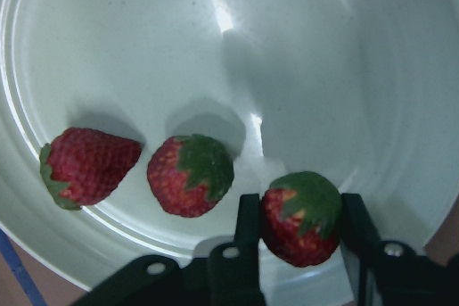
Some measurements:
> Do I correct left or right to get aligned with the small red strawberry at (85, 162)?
Left for the small red strawberry at (85, 162).
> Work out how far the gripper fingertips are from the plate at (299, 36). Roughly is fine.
The plate at (299, 36) is 7 centimetres away.
